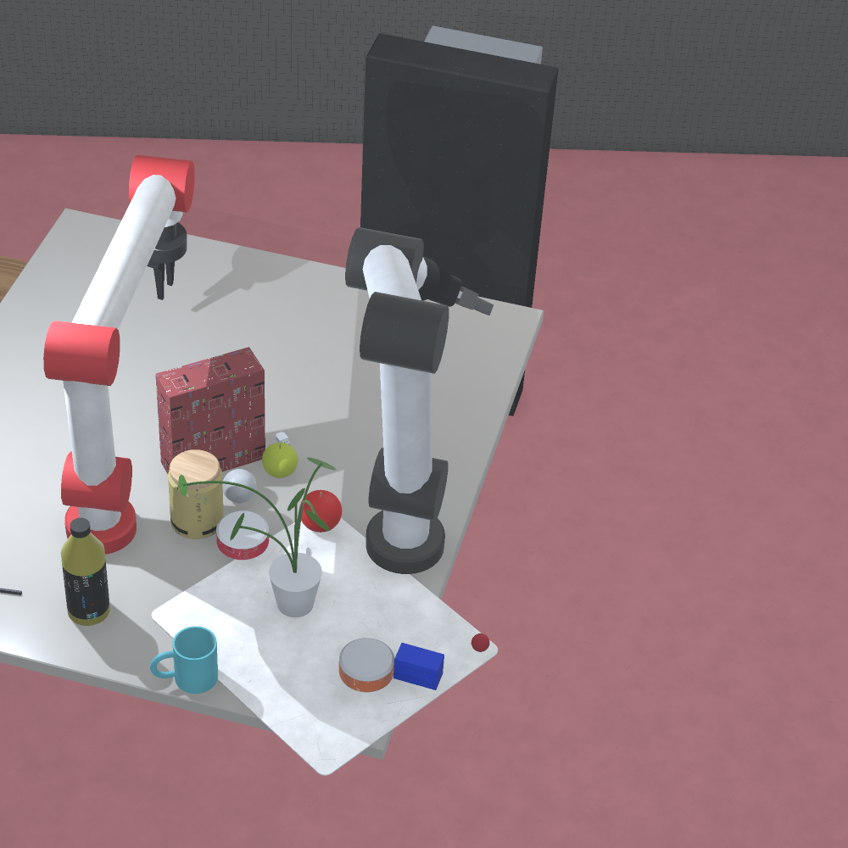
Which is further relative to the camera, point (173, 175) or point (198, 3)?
point (198, 3)

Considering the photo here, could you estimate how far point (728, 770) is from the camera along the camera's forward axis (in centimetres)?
392.7

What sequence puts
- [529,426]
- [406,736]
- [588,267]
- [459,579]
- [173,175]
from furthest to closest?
[588,267]
[529,426]
[459,579]
[406,736]
[173,175]

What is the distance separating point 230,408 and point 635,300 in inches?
76.48

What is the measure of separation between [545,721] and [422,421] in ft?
4.082

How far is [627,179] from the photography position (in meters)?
5.347

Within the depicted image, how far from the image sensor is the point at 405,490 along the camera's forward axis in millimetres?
3082

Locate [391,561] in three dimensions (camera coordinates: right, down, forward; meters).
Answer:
(-0.052, 0.221, 3.172)

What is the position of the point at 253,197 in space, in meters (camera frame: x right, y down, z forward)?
(-0.448, -0.598, 5.211)

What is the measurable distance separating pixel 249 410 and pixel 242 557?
0.254m

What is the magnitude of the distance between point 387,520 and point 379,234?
46.0 centimetres

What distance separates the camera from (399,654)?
3.009 metres

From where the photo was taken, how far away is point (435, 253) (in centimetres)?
437.6

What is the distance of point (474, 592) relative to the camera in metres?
4.238

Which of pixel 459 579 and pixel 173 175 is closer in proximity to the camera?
pixel 173 175

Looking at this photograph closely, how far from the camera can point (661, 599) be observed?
424.7 cm

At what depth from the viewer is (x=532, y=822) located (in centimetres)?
381.5

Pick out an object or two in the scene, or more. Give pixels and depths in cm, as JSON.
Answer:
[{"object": "can", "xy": [366, 665], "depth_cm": 300.6}, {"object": "block", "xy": [418, 666], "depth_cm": 299.6}]
